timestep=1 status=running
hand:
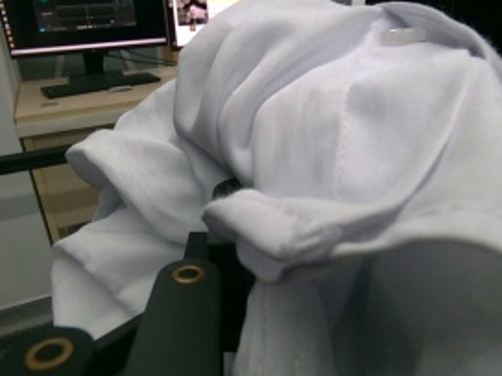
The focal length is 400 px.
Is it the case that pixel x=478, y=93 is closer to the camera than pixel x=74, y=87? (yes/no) yes
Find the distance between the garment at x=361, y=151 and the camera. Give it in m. 0.08 metres
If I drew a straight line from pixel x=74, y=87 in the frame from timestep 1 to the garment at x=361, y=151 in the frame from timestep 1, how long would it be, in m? 1.62 metres
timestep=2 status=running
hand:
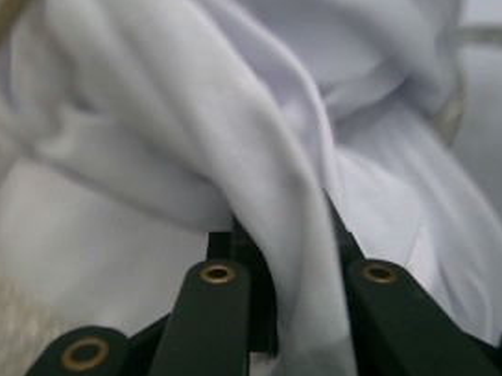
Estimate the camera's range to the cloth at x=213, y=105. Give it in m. 0.09 metres
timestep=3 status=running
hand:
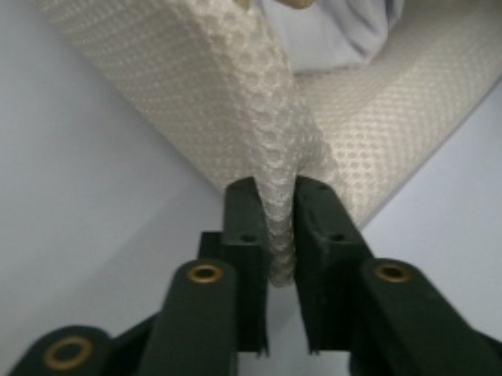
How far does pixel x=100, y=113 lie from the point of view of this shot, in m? 0.14 metres
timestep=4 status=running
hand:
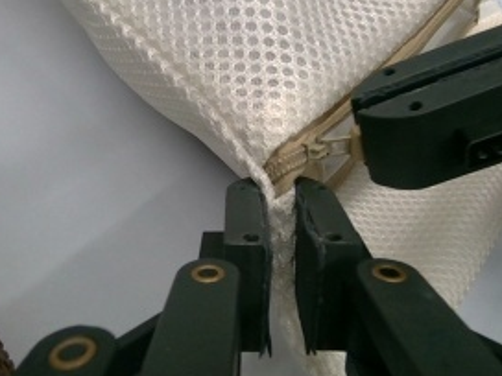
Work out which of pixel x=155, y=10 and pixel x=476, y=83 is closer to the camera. pixel x=476, y=83
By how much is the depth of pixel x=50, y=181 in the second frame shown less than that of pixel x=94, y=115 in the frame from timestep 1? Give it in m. 1.13 metres
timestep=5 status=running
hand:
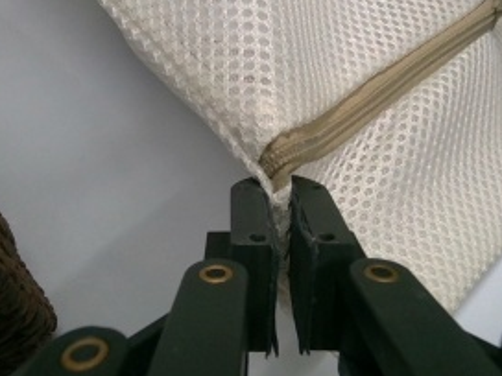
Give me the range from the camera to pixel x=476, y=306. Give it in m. 0.14 metres
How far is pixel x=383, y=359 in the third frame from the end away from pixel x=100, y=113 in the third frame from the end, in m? 0.12 metres
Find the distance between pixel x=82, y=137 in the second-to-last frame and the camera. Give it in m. 0.15 metres
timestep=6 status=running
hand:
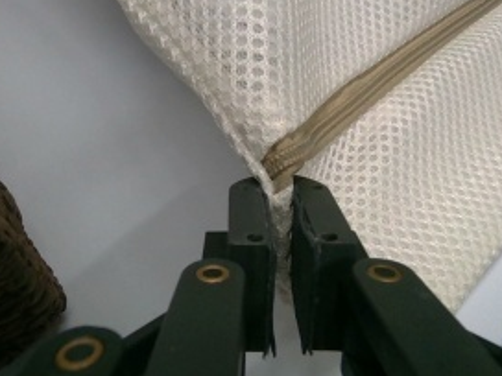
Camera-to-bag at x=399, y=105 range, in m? 0.15 metres
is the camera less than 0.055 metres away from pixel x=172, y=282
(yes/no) no
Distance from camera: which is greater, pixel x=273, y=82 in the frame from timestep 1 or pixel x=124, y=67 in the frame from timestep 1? pixel x=124, y=67 in the frame from timestep 1
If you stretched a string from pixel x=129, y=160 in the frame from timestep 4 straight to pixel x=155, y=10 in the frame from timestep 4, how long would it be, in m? 0.06 metres
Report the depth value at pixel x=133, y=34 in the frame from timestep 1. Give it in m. 1.59 metres
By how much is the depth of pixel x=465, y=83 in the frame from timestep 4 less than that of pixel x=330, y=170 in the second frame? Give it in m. 0.05 metres
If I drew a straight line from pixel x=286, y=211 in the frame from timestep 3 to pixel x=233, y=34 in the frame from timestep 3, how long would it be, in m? 0.04 metres
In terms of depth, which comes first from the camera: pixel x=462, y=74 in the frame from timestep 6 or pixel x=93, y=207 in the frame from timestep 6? pixel x=93, y=207 in the frame from timestep 6
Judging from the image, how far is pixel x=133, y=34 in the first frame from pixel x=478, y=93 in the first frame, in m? 1.71 metres
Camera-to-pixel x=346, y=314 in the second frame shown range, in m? 0.07 metres
